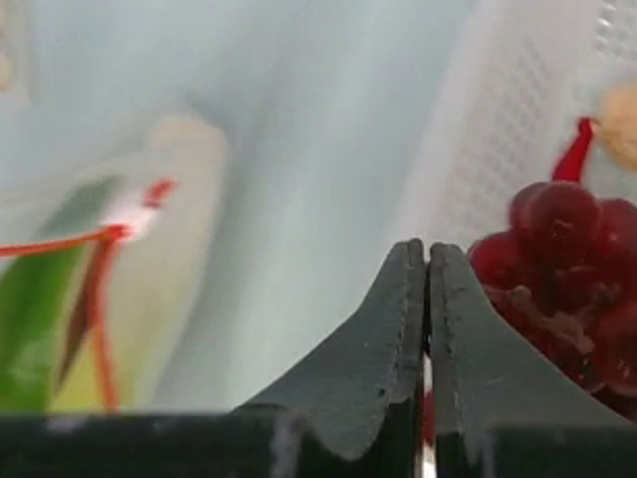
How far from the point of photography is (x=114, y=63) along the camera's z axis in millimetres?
539

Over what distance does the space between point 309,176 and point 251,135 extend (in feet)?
0.16

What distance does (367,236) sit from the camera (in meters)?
0.48

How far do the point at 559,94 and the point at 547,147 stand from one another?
0.03m

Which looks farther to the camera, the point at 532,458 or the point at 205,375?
the point at 205,375

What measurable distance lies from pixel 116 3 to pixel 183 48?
63 mm

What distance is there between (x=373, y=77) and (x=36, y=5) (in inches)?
10.00

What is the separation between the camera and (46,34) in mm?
557

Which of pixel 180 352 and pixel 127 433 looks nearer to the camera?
pixel 127 433

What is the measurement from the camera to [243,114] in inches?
19.99

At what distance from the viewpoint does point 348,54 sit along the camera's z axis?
496mm

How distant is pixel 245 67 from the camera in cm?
51.3

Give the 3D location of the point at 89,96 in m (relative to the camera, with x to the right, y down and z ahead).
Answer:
(-0.155, -0.098, 0.539)

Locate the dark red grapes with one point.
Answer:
[615,311]

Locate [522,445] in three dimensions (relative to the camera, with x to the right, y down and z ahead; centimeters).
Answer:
(1.0, 1.0, 3.7)

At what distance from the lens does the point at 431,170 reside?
14.76 inches

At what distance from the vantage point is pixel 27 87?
0.55 meters
